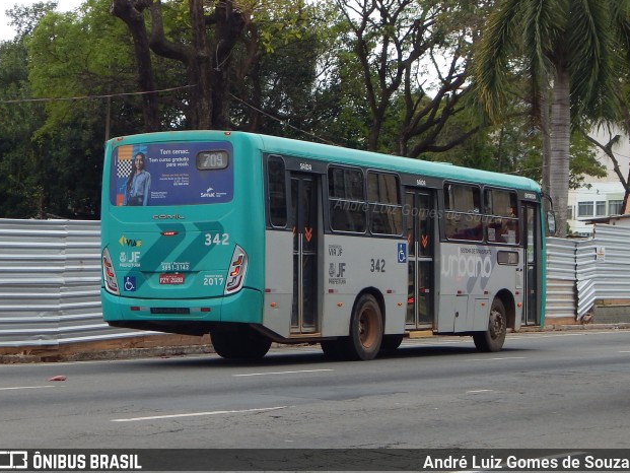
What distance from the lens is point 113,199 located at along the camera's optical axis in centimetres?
1615

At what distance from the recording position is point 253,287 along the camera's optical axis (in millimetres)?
15185

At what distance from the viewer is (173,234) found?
611 inches

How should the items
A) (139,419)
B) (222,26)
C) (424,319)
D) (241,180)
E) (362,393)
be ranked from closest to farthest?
(139,419)
(362,393)
(241,180)
(424,319)
(222,26)

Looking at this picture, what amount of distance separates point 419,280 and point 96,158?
3706cm

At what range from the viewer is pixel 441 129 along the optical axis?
4583 centimetres

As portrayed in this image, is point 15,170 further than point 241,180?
Yes

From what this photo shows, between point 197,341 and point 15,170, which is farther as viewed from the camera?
point 15,170

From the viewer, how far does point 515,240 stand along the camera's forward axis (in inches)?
855

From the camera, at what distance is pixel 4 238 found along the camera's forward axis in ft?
57.6

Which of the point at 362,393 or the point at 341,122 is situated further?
the point at 341,122

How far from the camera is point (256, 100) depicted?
47.1 metres

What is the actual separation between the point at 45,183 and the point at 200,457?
49.3m

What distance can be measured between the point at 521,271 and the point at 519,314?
850mm

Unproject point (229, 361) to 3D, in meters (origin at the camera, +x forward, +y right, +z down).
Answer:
(17.59, -1.36, 2.00)

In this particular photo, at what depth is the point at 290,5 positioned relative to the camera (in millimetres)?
31723

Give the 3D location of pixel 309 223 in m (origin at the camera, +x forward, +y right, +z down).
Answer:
(16.47, -0.08, -0.19)

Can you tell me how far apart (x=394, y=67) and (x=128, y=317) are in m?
28.4

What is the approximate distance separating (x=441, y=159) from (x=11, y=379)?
41.0 metres

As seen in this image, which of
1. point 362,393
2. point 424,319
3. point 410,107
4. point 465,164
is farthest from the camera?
point 465,164

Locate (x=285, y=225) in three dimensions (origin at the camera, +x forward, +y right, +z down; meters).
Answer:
(15.86, -0.42, -0.15)

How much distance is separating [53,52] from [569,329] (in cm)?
2870

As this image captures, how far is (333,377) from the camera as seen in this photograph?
14733 millimetres
